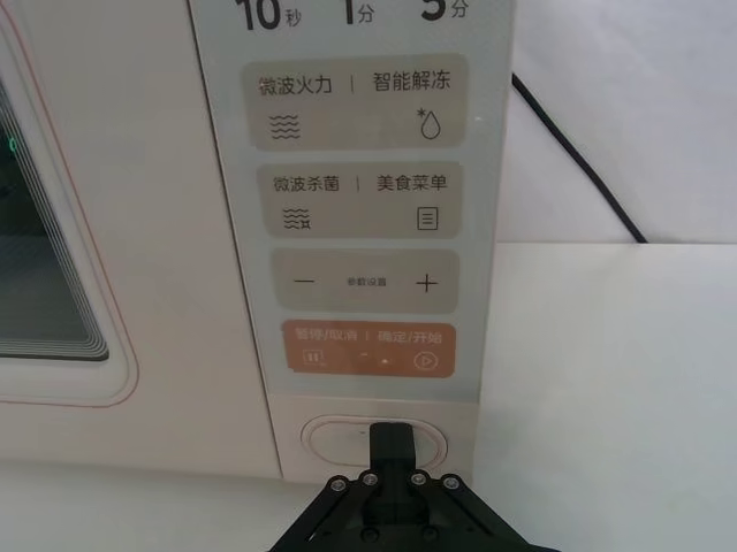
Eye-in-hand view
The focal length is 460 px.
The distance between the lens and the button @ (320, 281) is 5.6 inches.
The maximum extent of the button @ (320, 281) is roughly 2.2 inches.
